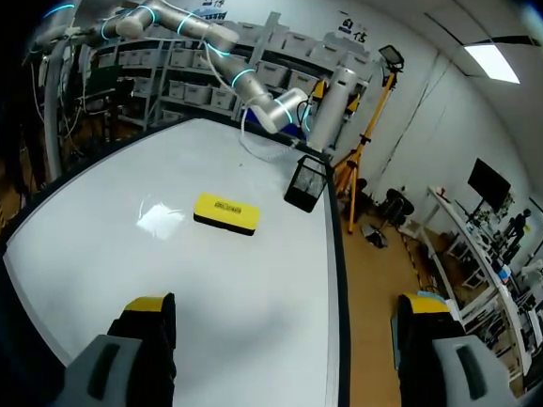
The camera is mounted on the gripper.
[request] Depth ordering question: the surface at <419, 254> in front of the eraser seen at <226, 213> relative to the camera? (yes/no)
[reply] No.
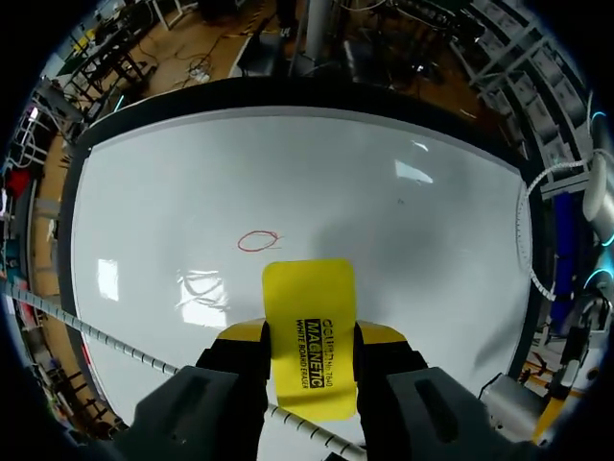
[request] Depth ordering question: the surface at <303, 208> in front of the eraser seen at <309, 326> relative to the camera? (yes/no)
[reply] No.
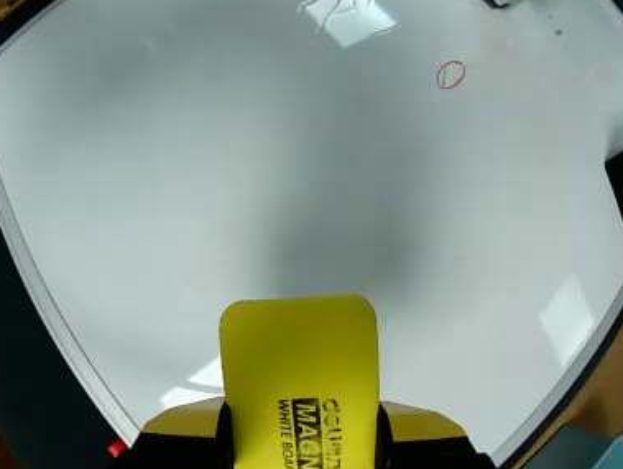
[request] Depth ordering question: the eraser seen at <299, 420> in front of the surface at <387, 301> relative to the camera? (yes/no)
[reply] Yes.
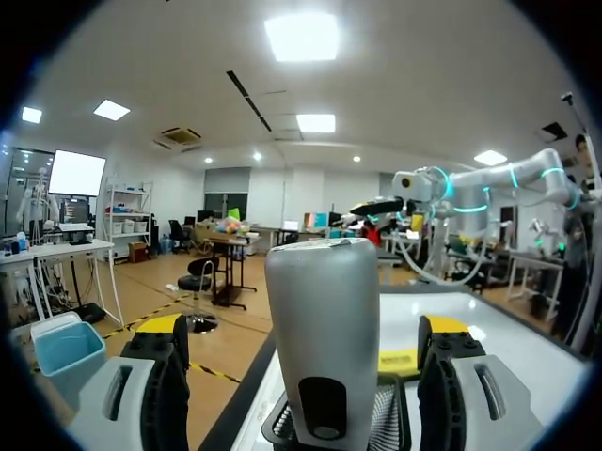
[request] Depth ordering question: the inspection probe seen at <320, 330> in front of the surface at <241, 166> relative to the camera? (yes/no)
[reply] Yes.
